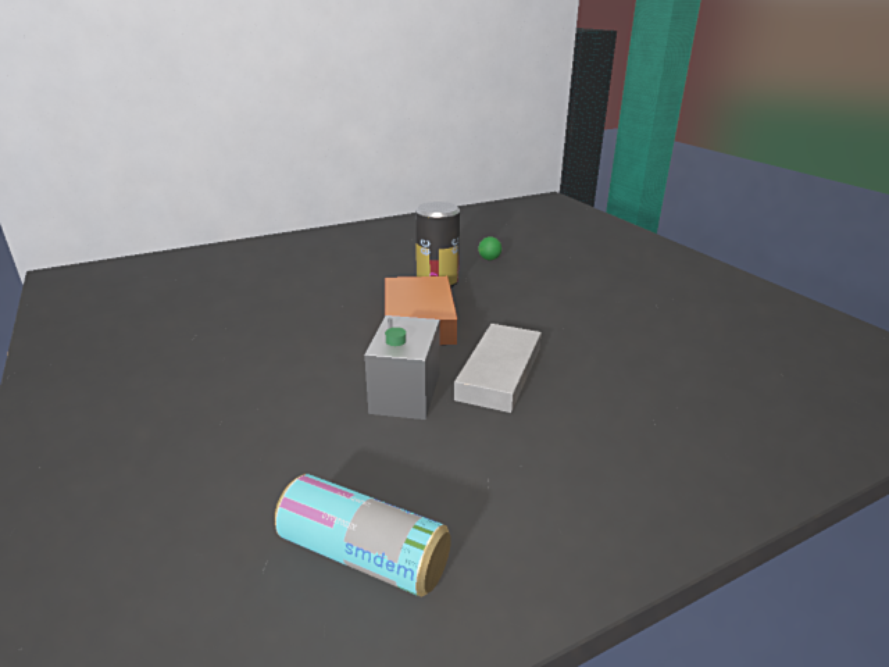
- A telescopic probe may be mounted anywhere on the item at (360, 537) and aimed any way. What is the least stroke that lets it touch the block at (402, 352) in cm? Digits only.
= 14.0
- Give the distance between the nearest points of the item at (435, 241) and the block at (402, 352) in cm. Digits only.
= 23.0
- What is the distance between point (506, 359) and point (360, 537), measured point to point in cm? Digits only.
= 31.4
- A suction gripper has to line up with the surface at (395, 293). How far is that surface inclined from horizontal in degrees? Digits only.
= 0
